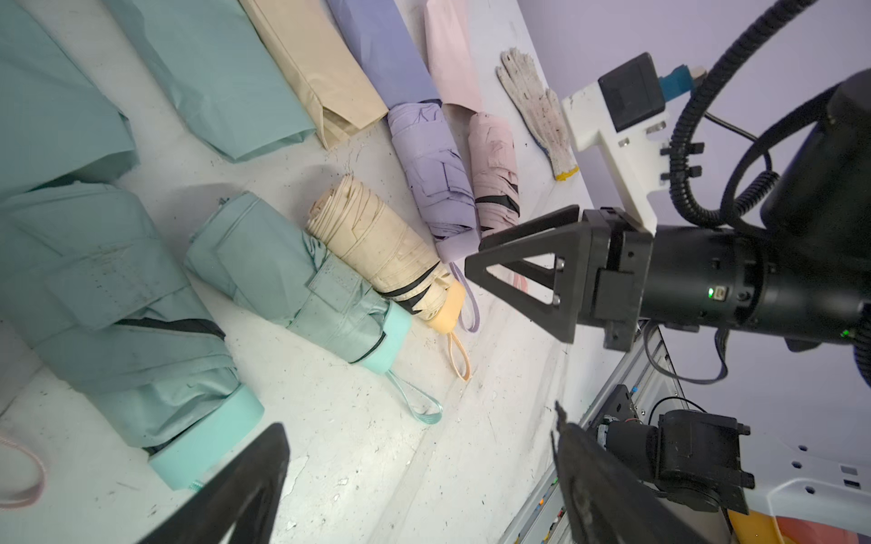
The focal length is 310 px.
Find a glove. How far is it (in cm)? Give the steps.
Position in the image: (536, 103)
Endpoints: (507, 51), (575, 172)
Size in the image = √((575 − 507)² + (172 − 51)²) = 139 px
True size ≈ 22.3 cm
Distance from the camera = focal length × true size / size in the image = 310 × 22.3 / 139 = 49.7 cm
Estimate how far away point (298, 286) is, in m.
0.20
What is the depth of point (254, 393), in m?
0.19
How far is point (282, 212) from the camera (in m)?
0.25
